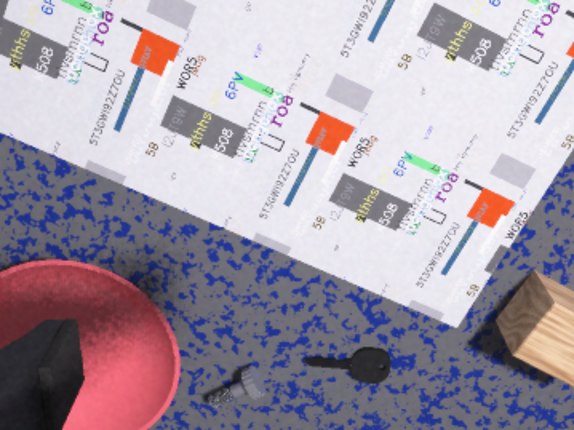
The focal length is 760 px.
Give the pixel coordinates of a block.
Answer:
[560, 333]

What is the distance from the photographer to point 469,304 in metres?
0.45

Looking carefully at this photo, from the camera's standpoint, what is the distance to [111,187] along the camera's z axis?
42.0cm

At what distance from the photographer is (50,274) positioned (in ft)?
1.41

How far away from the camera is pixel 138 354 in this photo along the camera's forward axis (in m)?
0.46

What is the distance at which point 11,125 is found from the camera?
0.41 meters

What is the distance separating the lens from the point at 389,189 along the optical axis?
419 mm

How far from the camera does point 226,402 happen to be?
1.513 ft

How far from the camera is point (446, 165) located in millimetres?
413

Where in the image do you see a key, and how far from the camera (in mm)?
(358, 365), 459 mm

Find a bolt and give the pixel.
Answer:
[239, 389]

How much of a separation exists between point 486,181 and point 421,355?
116 mm

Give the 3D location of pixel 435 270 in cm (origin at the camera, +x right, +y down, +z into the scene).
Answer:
(8.6, 3.2, 43.8)

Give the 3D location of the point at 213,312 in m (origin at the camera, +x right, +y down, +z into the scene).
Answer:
(-0.043, 0.058, 0.450)

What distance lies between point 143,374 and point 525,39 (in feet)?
0.94

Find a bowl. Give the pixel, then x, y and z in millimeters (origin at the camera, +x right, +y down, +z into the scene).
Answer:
(111, 344), at (-105, 77, 454)
